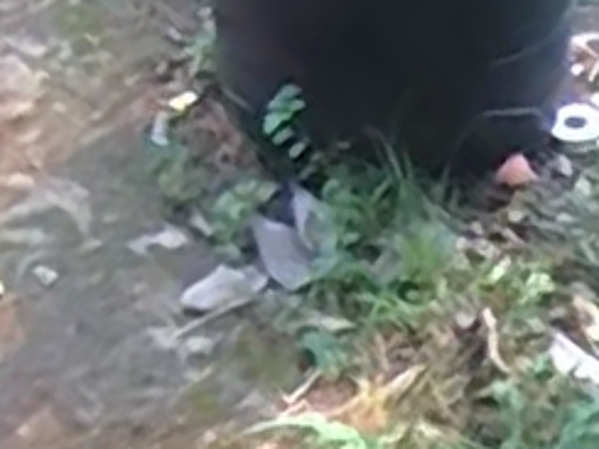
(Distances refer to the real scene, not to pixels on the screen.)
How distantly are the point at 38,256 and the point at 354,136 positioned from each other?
26.6cm

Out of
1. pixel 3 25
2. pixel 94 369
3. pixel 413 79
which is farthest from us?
pixel 3 25

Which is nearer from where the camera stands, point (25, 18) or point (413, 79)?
point (413, 79)

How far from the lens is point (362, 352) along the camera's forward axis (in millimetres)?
1087

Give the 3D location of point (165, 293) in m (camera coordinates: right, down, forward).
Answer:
(-0.099, 0.051, 1.142)

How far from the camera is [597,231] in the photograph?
47.13 inches

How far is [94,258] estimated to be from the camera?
3.874 feet

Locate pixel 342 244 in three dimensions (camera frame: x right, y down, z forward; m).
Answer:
(0.034, 0.015, 1.173)

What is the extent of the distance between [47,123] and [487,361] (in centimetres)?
49.6

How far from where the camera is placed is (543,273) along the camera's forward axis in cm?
114.2

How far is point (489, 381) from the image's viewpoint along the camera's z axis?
3.443 ft

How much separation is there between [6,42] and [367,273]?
504 millimetres

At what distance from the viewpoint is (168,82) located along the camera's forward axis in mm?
1440

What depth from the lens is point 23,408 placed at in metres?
1.033

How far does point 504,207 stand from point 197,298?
0.272 m

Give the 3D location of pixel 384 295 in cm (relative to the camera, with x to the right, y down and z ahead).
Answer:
(6.5, 5.4, 113.1)

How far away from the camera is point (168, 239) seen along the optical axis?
1.211 metres

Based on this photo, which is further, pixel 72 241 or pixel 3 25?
pixel 3 25

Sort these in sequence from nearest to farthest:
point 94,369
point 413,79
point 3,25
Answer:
point 94,369, point 413,79, point 3,25

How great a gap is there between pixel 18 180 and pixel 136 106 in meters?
0.161

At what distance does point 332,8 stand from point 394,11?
0.057m

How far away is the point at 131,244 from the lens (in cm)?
120.0
